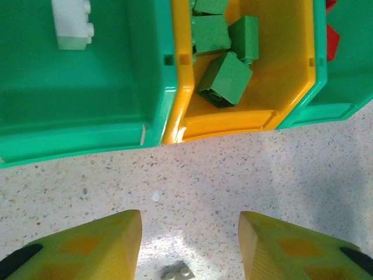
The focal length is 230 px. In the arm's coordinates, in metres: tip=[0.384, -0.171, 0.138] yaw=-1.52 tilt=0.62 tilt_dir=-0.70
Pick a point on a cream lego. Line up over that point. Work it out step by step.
Cream lego: at (73, 23)
Going straight down, the gripper lands at: (129, 173)
Gap right in the image ≈ -0.044 m
Gap up in the image ≈ 0.111 m
Image right, in the arm's axes = (cos(yaw), sin(yaw)) = (cos(-1.52), sin(-1.52)) = (0.051, -0.999)
Image up, in the arm's axes = (-sin(yaw), cos(yaw)) = (0.999, 0.051)
Move = gap right × image right + gap up × image up = -0.044 × (0.051, -0.999) + 0.111 × (0.999, 0.051) = (0.109, 0.050) m
Target = tip + move = (0.384, -0.171) + (0.109, 0.050) = (0.493, -0.121) m
Distance to move = √(0.109² + 0.050²) = 0.120 m
Already lined up (within 0.02 m)? 0.120 ≥ 0.02, so no
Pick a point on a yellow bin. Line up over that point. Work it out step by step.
Yellow bin: at (232, 119)
Going straight down, the gripper lands at: (129, 173)
Gap right in the image ≈ 0.079 m
Gap up in the image ≈ 0.048 m
Image right, in the arm's axes = (cos(yaw), sin(yaw)) = (cos(-1.52), sin(-1.52)) = (0.051, -0.999)
Image up, in the arm's axes = (-sin(yaw), cos(yaw)) = (0.999, 0.051)
Move = gap right × image right + gap up × image up = 0.079 × (0.051, -0.999) + 0.048 × (0.999, 0.051) = (0.052, -0.076) m
Target = tip + move = (0.384, -0.171) + (0.052, -0.076) = (0.436, -0.247) m
Distance to move = √(0.052² + (-0.076)²) = 0.092 m
Already lined up (within 0.02 m)? 0.092 ≥ 0.02, so no
